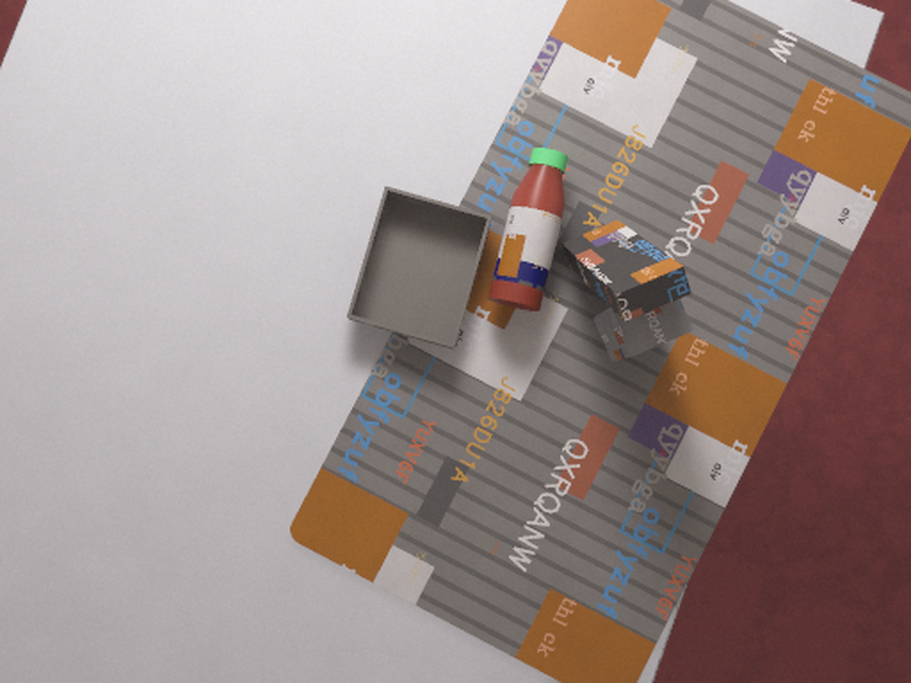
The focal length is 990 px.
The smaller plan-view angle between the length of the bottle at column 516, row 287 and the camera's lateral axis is 76°.
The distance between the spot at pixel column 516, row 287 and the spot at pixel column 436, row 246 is 0.085 meters.
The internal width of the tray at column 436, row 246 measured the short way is 0.084 meters.
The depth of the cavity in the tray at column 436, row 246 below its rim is 0.024 meters.
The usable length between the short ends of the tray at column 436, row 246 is 0.105 meters.
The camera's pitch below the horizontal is 87°.
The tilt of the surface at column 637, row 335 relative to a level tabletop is 1°.
